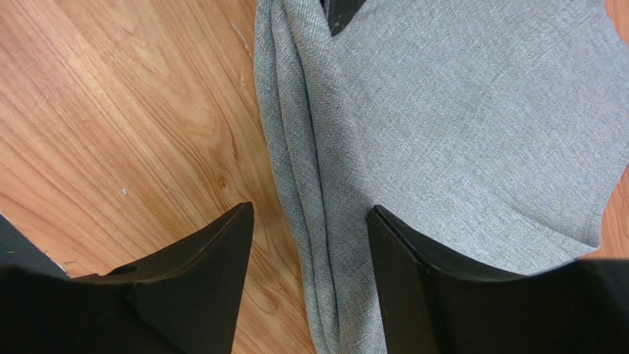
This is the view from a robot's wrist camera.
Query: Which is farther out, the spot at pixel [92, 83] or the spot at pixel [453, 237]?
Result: spot at pixel [453, 237]
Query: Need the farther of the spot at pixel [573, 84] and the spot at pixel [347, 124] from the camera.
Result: spot at pixel [573, 84]
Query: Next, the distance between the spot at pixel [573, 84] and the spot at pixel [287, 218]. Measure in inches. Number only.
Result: 8.8
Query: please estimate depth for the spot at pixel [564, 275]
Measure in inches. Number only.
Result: 1.5
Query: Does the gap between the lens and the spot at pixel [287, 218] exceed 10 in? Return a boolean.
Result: false
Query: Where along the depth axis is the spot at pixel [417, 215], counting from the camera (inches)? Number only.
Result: 7.5
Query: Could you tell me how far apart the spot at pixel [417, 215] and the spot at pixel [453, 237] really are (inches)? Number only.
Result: 1.4
